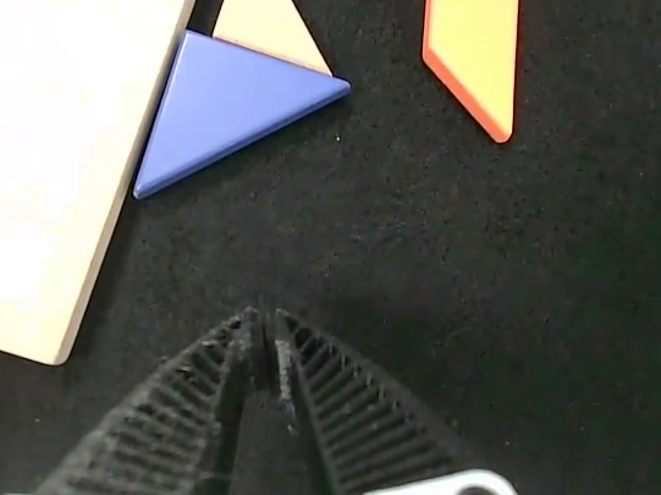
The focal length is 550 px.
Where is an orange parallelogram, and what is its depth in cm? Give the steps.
Pixel: (473, 39)
Endpoints: (421, 51), (515, 56)
Span in pixels = √((515 − 421)² + (56 − 51)²) = 94 px
Real span ≈ 2.8 cm
Distance = focal length × real span ÷ span in pixels = 550 × 2.8 ÷ 94 = 16.4 cm
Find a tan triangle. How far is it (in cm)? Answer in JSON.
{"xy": [265, 15], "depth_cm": 15.4}
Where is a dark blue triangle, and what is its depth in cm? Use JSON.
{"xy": [236, 102], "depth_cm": 15.1}
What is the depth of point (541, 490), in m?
0.159
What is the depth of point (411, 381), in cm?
15.8
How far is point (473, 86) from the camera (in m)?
0.161
